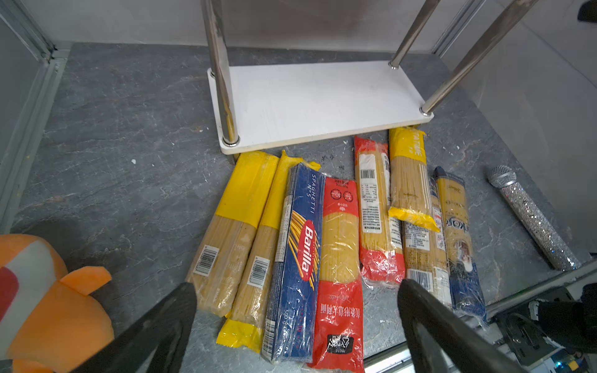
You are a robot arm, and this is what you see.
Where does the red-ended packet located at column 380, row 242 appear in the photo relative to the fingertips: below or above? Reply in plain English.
The red-ended packet located at column 380, row 242 appears above the fingertips in the photo.
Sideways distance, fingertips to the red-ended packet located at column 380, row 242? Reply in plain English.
The lateral shift required before the jaws line up with the red-ended packet located at column 380, row 242 is 15.1 cm right.
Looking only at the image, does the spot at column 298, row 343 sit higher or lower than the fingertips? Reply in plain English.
The spot at column 298, row 343 is lower in the image.
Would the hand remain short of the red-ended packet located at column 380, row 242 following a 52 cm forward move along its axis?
No.
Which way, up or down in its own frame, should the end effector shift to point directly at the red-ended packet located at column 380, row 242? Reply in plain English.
To aim directly at the red-ended packet located at column 380, row 242, the end effector must shift, in its own frame, down.
